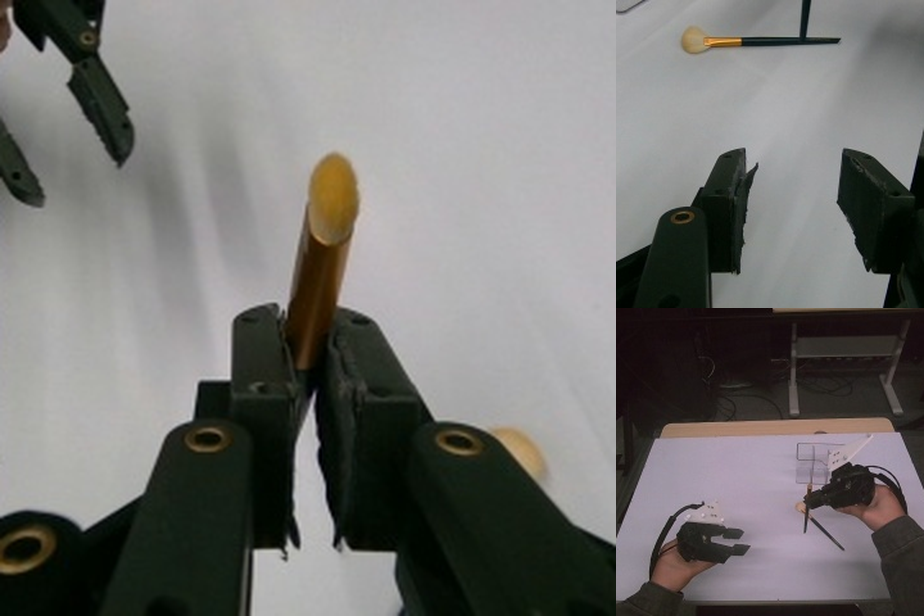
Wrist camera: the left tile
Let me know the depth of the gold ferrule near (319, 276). Looks like 3.4in.
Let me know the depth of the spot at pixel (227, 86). Looks like 15.2in.
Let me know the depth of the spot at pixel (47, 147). Looks like 14.4in.
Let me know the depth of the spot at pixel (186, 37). Looks like 16.5in.
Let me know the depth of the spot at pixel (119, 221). Looks like 12.9in.
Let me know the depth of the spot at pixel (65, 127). Looks like 14.8in.
